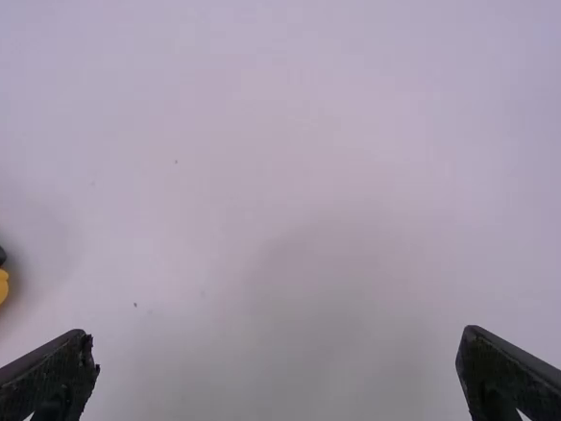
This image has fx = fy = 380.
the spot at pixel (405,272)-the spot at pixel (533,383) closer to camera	the spot at pixel (533,383)
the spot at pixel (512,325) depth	165 mm
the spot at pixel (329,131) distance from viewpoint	180 mm
